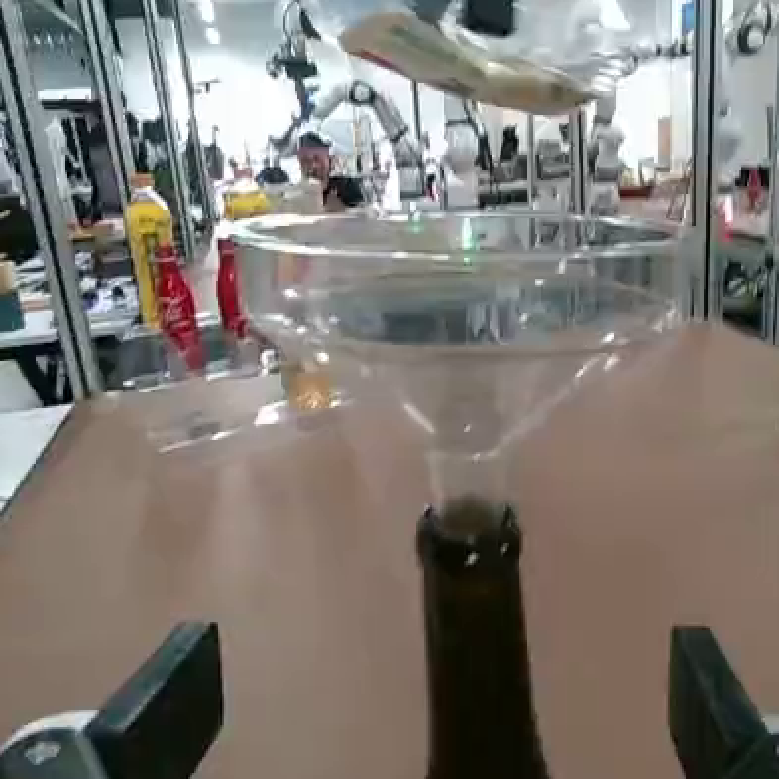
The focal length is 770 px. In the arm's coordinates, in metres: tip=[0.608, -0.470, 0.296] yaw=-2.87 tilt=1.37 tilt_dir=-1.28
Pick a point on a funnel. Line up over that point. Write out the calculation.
Funnel: at (472, 316)
Spot straight below the gripper: below the image
Error right in the image ≈ 0.009 m
Error up in the image ≈ 0.032 m
Image right, in the arm's axes = (cos(yaw), sin(yaw)) = (cos(-2.87), sin(-2.87)) = (-0.963, -0.268)
Image up, in the arm's axes = (-sin(yaw), cos(yaw)) = (0.268, -0.963)
Move = error right × image right + error up × image up = 0.009 × (-0.963, -0.268) + 0.032 × (0.268, -0.963) = (0.000, -0.033) m
Target = tip + move = (0.608, -0.470) + (0.000, -0.033) = (0.608, -0.503) m
Length of the move = √(0.000² + (-0.033)²) = 0.033 m
Already lined up (within 0.02 m)? 0.033 ≥ 0.02, so no
